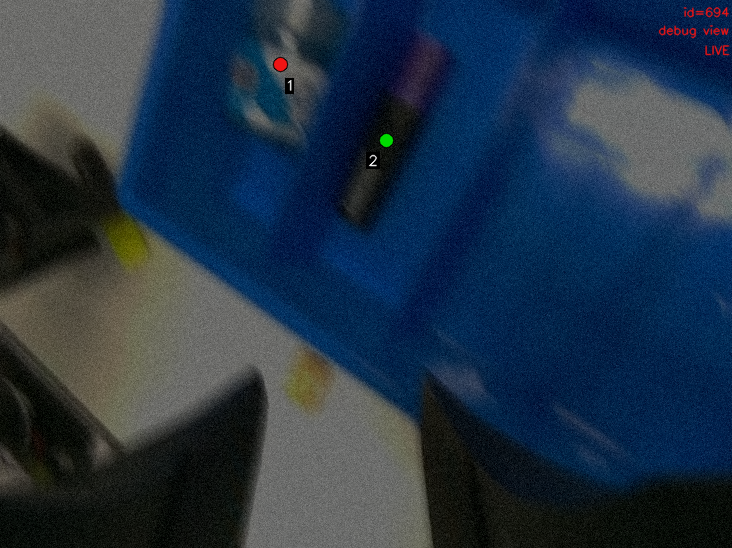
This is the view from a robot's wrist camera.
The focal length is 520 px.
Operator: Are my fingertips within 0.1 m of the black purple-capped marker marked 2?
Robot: No.
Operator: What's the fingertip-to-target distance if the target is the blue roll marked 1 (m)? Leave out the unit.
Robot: 0.179
